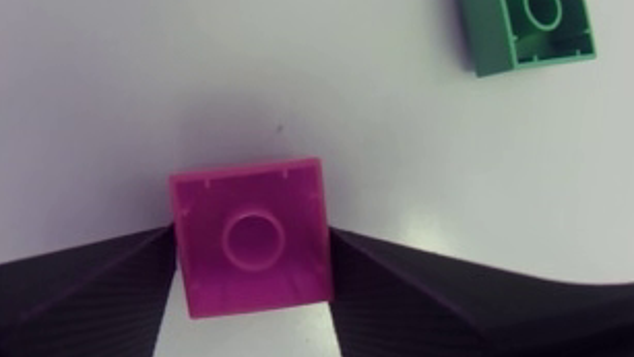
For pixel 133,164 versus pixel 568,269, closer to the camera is pixel 133,164.
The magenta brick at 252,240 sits 117mm from the camera.
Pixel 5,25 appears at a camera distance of 101mm.
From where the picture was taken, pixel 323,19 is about 118mm away.
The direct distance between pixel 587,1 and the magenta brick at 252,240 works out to 134mm.
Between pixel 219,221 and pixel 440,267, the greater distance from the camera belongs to pixel 219,221.
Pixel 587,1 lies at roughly 135mm from the camera.
